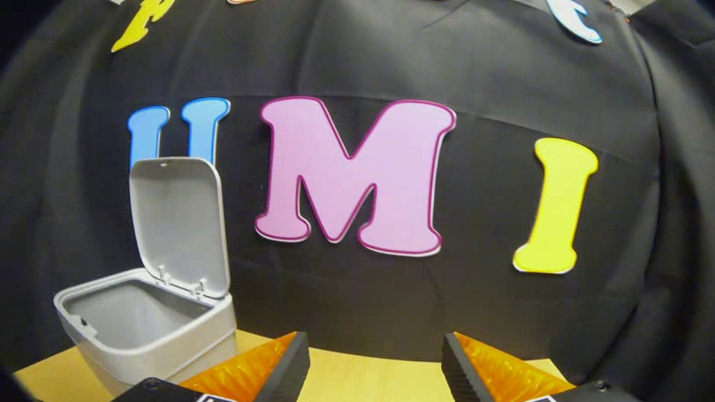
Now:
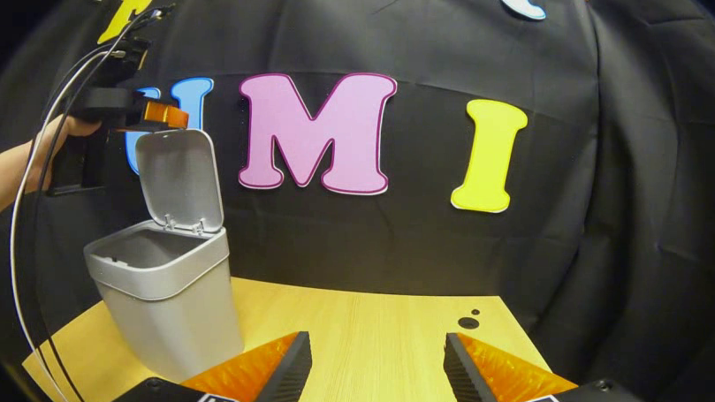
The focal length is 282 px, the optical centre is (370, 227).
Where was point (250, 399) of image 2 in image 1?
on the gripper
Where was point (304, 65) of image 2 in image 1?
[340, 88]
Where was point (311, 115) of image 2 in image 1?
[348, 151]
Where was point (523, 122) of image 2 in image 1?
[594, 165]
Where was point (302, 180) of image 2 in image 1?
[334, 234]
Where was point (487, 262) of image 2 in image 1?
[543, 328]
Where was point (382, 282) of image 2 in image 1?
[422, 352]
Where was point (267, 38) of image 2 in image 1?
[295, 54]
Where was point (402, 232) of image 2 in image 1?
[453, 300]
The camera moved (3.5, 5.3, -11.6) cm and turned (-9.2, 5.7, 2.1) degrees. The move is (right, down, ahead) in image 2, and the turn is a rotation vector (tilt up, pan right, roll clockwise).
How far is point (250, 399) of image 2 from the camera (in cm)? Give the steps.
Match in image 1: it moves with the camera, so can't triangulate
Estimated depth ~ 7.6 cm
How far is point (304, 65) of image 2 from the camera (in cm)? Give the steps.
Match in image 1: (340, 88)
Lens distortion: too large to triangulate
Estimated depth ~ 49.1 cm
